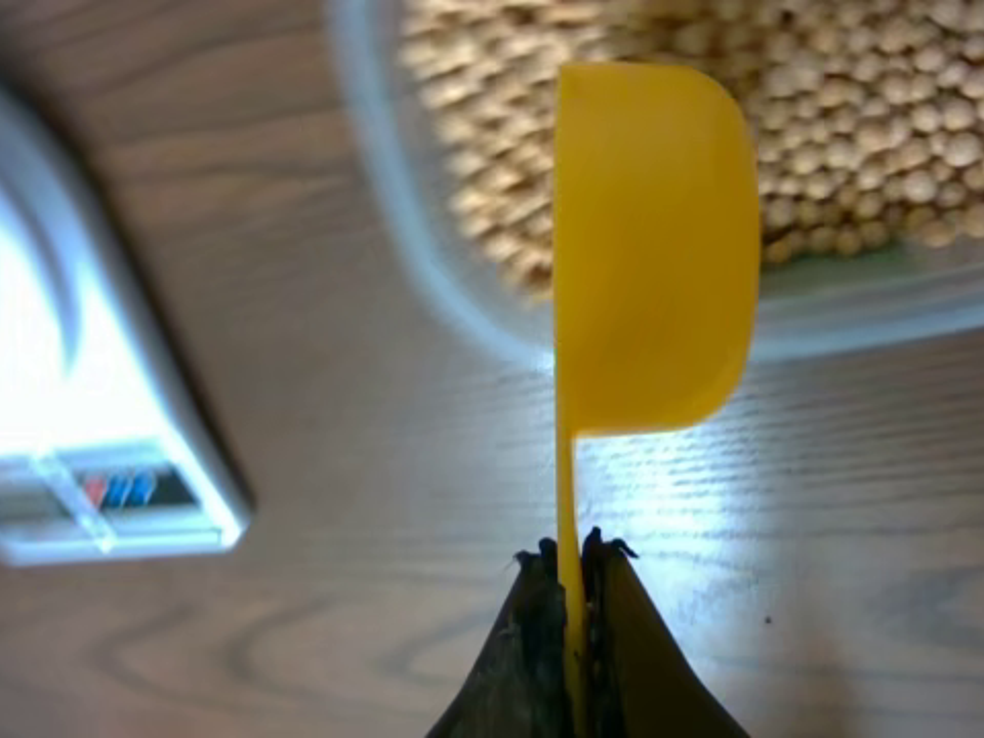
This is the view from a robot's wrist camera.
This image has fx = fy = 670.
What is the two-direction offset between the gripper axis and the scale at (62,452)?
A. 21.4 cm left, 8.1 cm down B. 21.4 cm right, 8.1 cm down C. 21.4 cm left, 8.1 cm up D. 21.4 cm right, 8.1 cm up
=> A.
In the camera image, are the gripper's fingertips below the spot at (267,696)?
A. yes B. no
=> B.
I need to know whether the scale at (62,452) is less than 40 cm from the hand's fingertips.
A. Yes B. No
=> A.
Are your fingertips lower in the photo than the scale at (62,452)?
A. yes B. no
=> A.
